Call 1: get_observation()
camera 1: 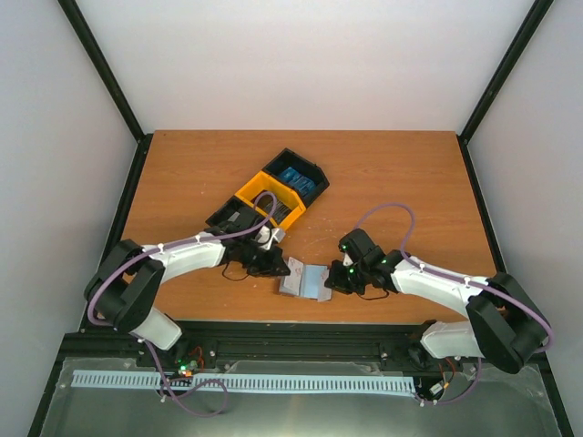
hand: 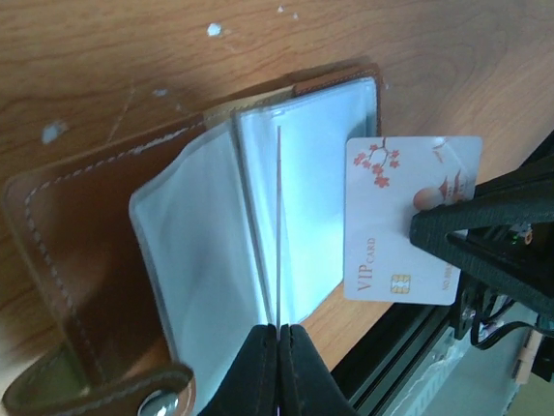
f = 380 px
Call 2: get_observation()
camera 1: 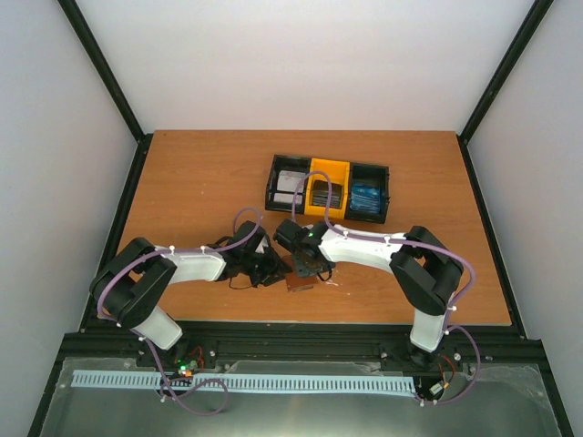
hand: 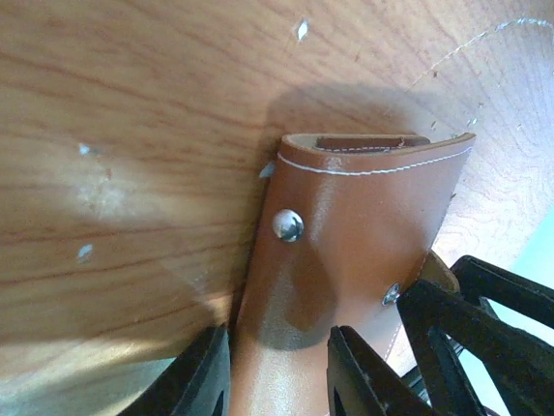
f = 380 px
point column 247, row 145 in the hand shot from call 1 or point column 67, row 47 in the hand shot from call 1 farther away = Point column 247, row 145 in the hand shot from call 1
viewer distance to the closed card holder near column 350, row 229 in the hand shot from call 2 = 9 cm
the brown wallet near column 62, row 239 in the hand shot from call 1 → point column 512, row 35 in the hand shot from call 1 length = 35 cm
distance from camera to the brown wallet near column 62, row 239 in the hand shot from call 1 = 9 cm
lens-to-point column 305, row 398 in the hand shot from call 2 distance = 11 cm
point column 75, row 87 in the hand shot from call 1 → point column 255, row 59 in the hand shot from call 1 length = 6 cm
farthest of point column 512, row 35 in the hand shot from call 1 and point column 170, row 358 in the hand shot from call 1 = Point column 512, row 35 in the hand shot from call 1
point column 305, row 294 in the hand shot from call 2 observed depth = 9 cm
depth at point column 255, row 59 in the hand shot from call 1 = 13 cm
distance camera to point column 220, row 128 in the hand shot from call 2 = 7 cm
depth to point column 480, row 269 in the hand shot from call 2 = 14 cm
